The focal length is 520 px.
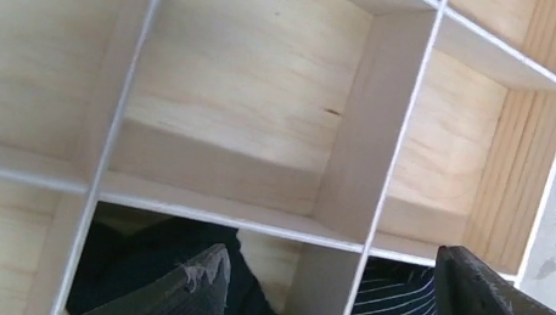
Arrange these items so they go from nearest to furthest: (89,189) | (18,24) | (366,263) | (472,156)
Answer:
1. (89,189)
2. (18,24)
3. (366,263)
4. (472,156)

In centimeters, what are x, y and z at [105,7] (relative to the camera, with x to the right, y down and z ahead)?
(-6.2, -5.5, 20.7)

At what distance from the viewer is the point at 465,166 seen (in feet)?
0.973

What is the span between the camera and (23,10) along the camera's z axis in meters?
0.197

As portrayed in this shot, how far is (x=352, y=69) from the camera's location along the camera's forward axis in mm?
255

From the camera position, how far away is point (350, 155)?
0.798 feet

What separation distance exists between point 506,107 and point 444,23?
0.099 m

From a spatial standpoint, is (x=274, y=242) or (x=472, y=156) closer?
(x=274, y=242)

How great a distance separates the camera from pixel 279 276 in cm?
25.5

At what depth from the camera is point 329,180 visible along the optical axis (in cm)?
25.2

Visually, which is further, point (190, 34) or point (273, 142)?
point (273, 142)

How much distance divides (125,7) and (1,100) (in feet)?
0.173

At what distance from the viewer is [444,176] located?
291 mm

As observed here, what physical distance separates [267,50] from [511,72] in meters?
0.133

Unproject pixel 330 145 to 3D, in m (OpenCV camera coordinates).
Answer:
(0.026, -0.006, 0.256)

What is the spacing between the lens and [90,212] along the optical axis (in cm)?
17.1

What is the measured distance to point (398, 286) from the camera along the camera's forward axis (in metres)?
0.232

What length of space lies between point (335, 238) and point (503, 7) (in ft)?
0.588

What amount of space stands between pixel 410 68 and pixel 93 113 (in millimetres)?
126

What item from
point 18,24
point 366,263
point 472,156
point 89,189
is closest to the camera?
point 89,189

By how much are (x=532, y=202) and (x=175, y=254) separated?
0.627 ft

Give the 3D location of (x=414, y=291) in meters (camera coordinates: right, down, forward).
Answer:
(0.063, 0.062, 0.232)

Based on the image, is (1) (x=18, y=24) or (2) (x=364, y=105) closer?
(1) (x=18, y=24)
